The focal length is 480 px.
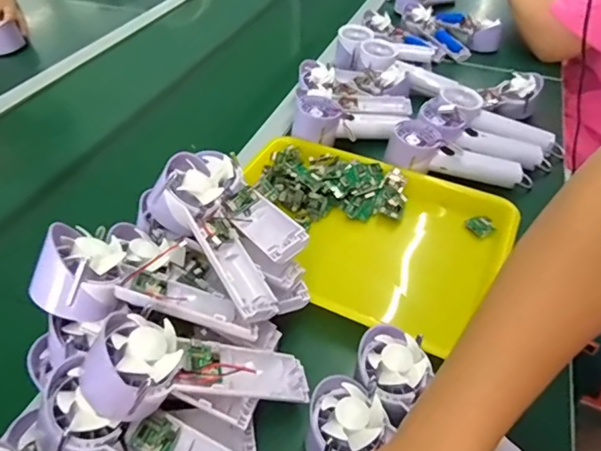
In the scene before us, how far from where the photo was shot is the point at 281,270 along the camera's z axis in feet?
1.482

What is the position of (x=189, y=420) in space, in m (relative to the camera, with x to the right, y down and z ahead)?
(-0.087, 0.153, 0.379)

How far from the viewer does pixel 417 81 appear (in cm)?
77.5

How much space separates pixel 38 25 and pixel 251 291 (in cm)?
109.5

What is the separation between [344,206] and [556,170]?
1.034 feet

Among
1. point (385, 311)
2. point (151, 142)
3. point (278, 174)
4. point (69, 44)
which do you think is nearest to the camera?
point (385, 311)

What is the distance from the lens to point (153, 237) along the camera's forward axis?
0.455m

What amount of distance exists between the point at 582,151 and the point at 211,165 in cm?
81.9

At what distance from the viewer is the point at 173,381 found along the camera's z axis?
13.38 inches

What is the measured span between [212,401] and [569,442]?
0.292 metres

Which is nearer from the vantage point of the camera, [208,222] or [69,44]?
[208,222]

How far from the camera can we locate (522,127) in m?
0.670

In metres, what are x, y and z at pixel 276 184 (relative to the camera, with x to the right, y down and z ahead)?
(-0.030, -0.051, 0.602)

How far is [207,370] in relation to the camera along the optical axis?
1.143 feet

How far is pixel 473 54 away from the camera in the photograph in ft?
2.995

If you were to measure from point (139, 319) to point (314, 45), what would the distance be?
71.09 inches

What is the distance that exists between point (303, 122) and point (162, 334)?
39.8cm

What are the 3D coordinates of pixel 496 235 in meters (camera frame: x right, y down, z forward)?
(0.231, 0.012, 0.568)

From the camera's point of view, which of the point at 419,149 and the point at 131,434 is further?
the point at 419,149

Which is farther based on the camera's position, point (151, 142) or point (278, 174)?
point (151, 142)

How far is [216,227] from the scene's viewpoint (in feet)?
1.458

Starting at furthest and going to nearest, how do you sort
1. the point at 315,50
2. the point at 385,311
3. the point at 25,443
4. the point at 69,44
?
1. the point at 315,50
2. the point at 69,44
3. the point at 385,311
4. the point at 25,443

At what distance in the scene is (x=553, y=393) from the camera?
16.29 inches
